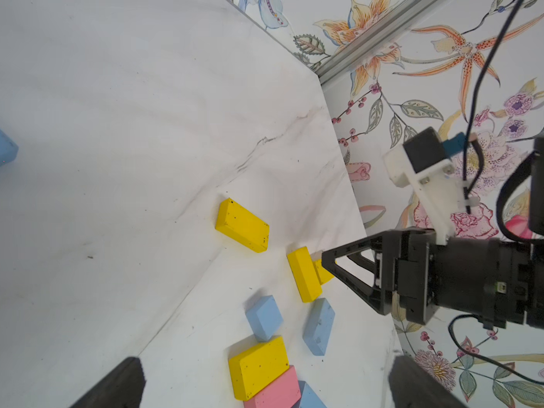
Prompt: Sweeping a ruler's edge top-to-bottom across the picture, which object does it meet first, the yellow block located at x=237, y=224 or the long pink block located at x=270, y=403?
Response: The yellow block

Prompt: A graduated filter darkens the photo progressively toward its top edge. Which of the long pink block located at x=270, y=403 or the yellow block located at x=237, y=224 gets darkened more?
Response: The yellow block

